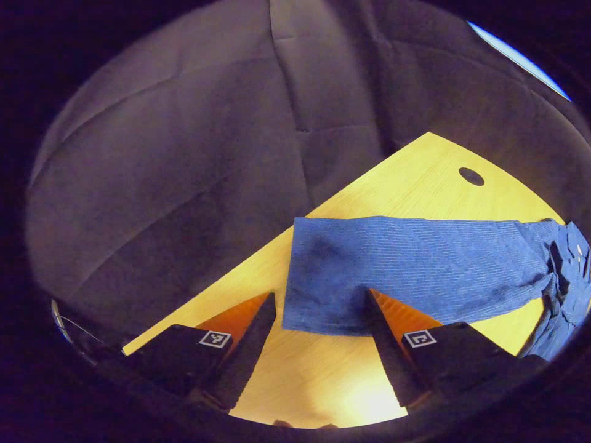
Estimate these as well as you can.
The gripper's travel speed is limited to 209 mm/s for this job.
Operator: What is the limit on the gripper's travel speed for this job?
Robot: The gripper's travel speed is limited to 209 mm/s.
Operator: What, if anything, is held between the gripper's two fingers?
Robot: Nothing appears to be gripped.
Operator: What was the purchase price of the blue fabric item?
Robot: The photo cannot show that.
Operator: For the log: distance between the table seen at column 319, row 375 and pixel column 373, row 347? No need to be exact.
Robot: ~5 centimeters
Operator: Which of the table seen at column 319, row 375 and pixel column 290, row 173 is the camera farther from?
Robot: pixel column 290, row 173
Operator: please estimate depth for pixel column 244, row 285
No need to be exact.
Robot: ~18 centimeters
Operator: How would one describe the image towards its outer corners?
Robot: Very dark, with a circular fisheye vignette.
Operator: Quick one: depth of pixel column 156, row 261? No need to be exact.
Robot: ~48 centimeters
